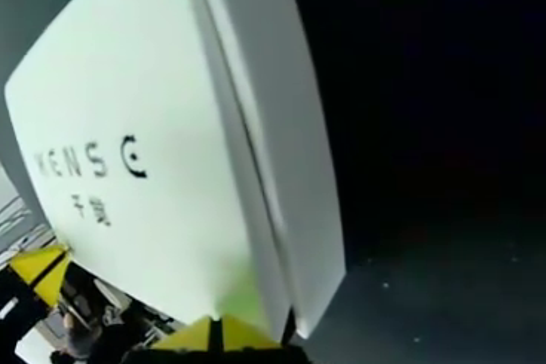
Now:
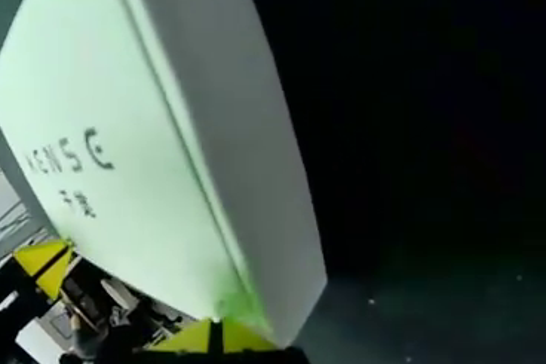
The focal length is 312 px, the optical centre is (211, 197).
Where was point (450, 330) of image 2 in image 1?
[454, 310]
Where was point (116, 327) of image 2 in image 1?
[109, 326]
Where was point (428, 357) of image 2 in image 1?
[434, 337]
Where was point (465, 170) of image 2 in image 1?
[468, 171]
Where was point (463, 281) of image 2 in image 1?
[465, 265]
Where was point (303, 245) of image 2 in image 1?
[333, 234]
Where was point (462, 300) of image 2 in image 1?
[464, 282]
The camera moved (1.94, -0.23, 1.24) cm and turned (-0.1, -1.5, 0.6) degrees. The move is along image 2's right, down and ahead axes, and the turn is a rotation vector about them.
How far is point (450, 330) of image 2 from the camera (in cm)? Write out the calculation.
Same point in image 1: (454, 310)
Lens distortion: too large to triangulate
Depth by eye ~ 8.8 cm
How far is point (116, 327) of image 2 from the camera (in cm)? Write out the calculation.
Same point in image 1: (109, 326)
Lens distortion: too large to triangulate
Depth by eye ~ 249.5 cm
